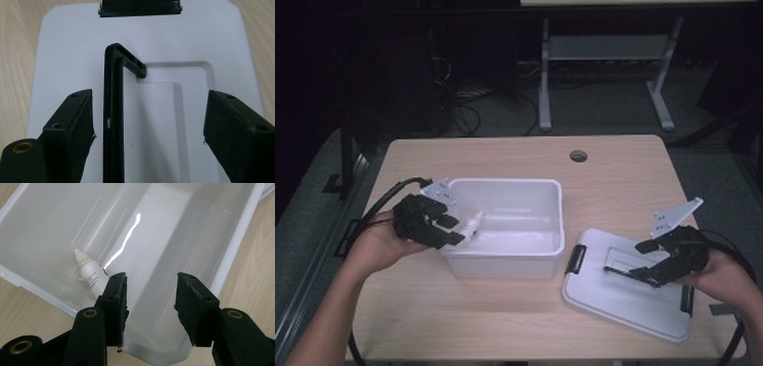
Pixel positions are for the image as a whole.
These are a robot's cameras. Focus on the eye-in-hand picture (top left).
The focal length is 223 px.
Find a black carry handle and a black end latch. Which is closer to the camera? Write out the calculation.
Black carry handle: pixel (114, 130), depth ≈ 10.2 cm
Black end latch: pixel (140, 6), depth ≈ 18.9 cm
Depths: 10.2 < 18.9
Answer: black carry handle
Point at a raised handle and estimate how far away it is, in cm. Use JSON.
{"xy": [114, 145], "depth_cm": 11.5}
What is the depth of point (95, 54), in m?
0.180
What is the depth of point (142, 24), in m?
0.186
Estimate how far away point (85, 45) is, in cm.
18.3
